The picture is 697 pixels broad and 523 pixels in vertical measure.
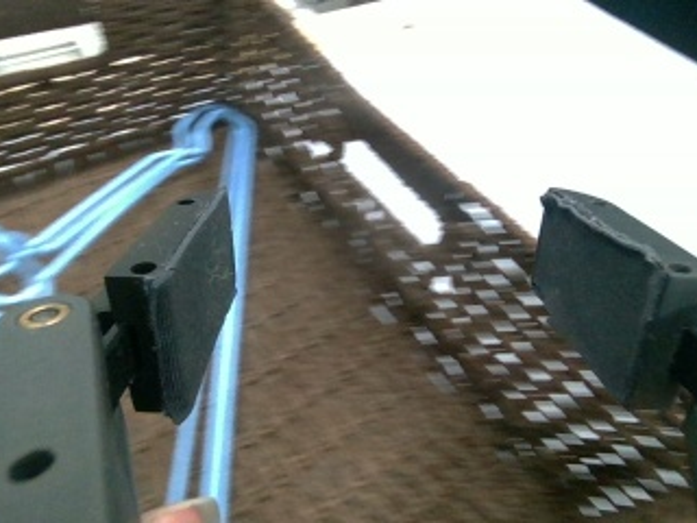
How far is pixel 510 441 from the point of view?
24.3 centimetres

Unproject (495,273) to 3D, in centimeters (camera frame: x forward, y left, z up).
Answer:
(21.2, -6.6, -0.5)

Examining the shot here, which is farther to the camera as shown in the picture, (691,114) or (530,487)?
(691,114)

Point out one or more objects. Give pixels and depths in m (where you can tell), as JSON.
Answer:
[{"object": "hangers", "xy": [240, 195]}, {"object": "basket floor", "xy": [362, 426], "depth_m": 0.246}]

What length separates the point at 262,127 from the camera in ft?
1.128

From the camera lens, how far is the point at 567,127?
1.469ft

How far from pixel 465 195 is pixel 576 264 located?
11.6 cm

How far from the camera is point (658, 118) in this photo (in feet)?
1.564

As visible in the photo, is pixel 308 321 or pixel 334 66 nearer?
pixel 334 66

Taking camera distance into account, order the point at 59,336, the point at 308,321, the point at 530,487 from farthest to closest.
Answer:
the point at 308,321
the point at 530,487
the point at 59,336

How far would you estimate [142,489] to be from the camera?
0.708 ft

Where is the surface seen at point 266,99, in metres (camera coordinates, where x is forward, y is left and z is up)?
(0.326, 0.056, 0.112)

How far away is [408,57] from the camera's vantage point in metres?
0.487

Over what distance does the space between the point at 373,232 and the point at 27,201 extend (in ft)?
0.741

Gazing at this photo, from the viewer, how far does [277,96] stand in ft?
1.022

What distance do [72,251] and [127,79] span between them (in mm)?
123

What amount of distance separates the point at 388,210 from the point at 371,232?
20 mm

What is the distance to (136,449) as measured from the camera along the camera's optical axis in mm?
225
